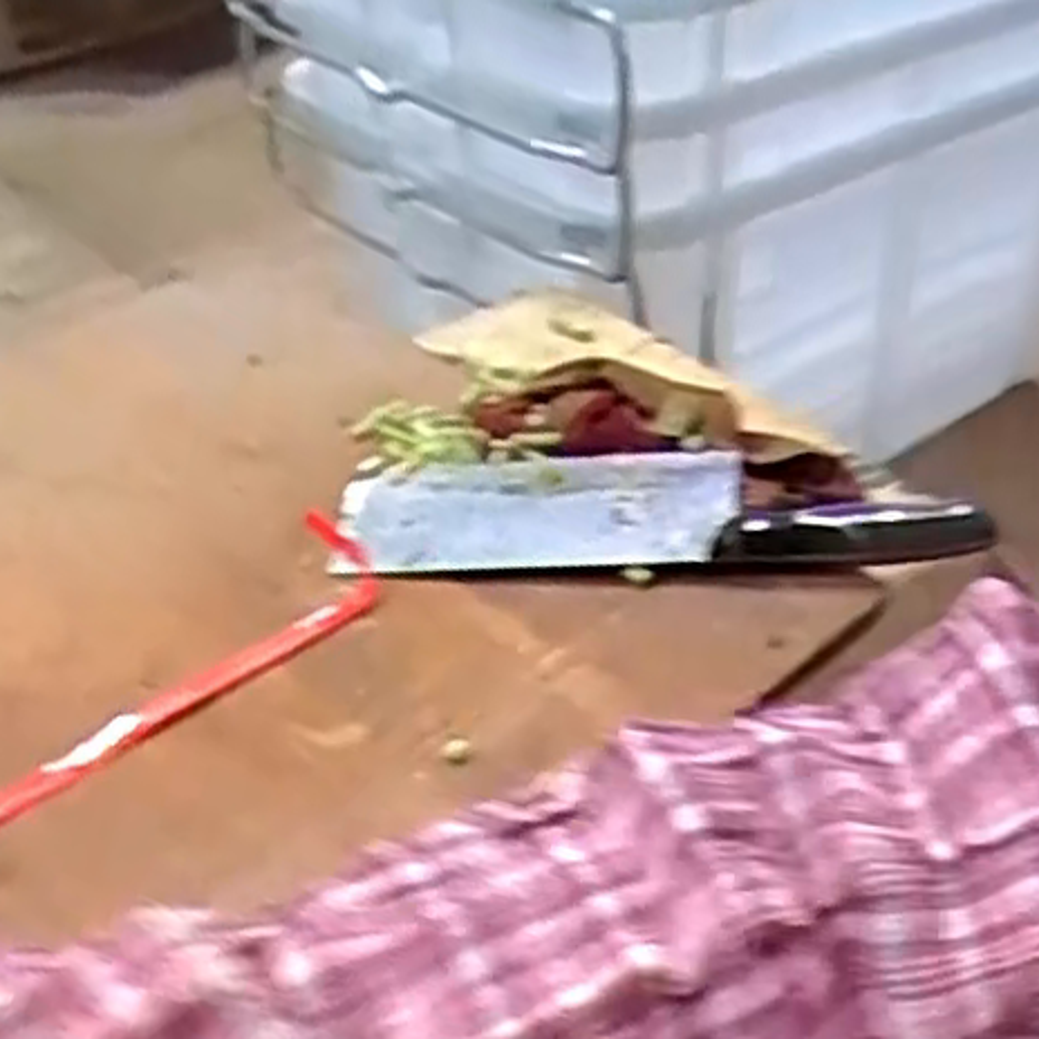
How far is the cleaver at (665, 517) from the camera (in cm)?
63.5
